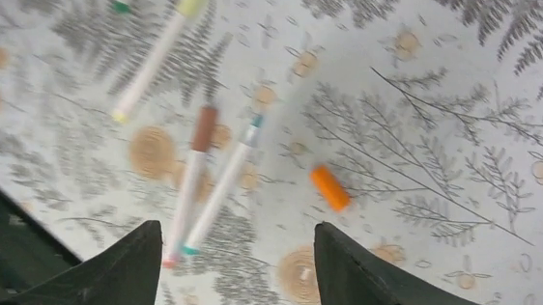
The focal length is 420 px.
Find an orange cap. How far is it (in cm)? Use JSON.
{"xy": [325, 181], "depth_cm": 26.9}
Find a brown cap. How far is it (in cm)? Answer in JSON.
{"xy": [206, 124], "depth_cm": 29.6}
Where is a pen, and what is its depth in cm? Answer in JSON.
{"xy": [191, 1], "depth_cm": 29.1}
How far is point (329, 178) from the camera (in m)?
0.270
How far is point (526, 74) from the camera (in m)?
0.233
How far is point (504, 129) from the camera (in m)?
0.239
